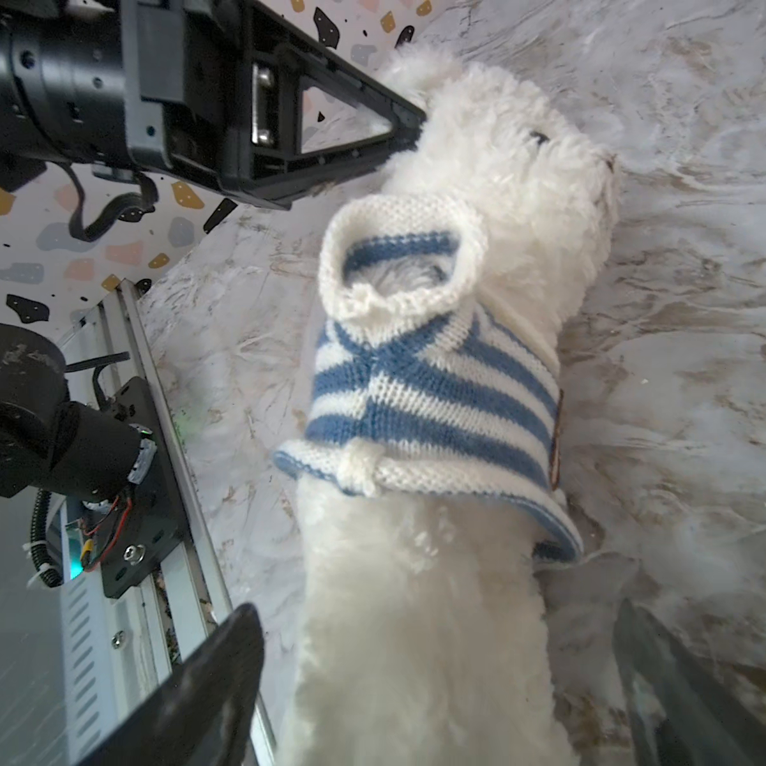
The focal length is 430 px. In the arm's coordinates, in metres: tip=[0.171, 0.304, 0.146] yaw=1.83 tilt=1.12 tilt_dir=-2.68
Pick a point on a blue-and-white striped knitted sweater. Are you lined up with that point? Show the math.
Blue-and-white striped knitted sweater: at (432, 404)
Spot straight below the gripper: (548, 661)
Error right in the picture ≈ 0.000 m
Error up in the picture ≈ 0.054 m
Picture right, in the arm's axes = (cos(yaw), sin(yaw)) = (cos(1.83), sin(1.83)) = (-0.256, 0.967)
Picture up, in the arm's axes = (-sin(yaw), cos(yaw)) = (-0.967, -0.256)
Move = error right × picture right + error up × picture up = 0.000 × (-0.256, 0.967) + 0.054 × (-0.967, -0.256) = (-0.052, -0.014) m
Goal = tip + move = (0.171, 0.304) + (-0.052, -0.014) = (0.119, 0.290) m
Distance to move = √((-0.052)² + (-0.014)²) = 0.054 m
Lined up (within 0.02 m)? 0.054 ≥ 0.02, so no
